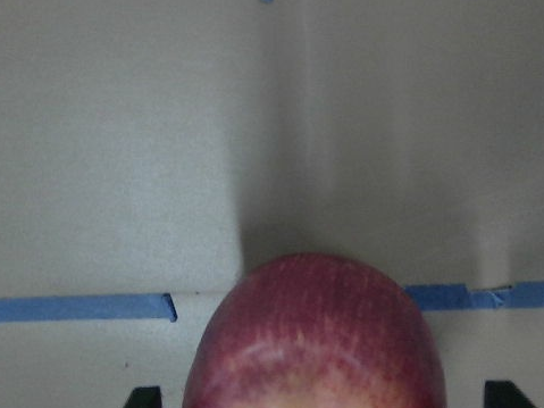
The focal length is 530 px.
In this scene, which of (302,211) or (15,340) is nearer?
(302,211)

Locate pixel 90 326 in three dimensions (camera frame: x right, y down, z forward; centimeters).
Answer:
(-6.8, 4.6, 19.7)

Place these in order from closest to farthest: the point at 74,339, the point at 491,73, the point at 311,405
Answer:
1. the point at 311,405
2. the point at 491,73
3. the point at 74,339

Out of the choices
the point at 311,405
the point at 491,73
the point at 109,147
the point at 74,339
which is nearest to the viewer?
the point at 311,405

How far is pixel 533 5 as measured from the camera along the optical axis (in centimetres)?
15.0

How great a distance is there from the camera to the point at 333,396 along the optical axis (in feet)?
0.399

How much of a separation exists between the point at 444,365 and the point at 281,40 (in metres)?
0.124

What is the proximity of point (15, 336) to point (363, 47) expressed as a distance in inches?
6.49

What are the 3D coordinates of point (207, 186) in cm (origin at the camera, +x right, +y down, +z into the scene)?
(-2.2, -0.6, 17.7)

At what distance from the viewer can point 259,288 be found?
145 mm

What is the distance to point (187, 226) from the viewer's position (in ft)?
0.595

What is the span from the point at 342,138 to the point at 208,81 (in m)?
0.046

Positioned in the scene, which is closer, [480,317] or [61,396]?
[480,317]

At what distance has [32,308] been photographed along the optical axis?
0.198 m

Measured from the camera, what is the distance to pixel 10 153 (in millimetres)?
181

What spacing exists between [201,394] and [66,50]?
0.374ft

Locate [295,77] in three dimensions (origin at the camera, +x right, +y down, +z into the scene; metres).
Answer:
(0.007, -0.039, 0.163)

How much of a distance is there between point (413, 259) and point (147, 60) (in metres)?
0.108

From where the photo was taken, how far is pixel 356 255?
17.7 cm

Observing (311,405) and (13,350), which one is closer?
(311,405)

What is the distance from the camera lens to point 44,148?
0.589 ft

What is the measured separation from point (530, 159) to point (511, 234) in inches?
0.98

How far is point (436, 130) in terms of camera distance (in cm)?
16.3
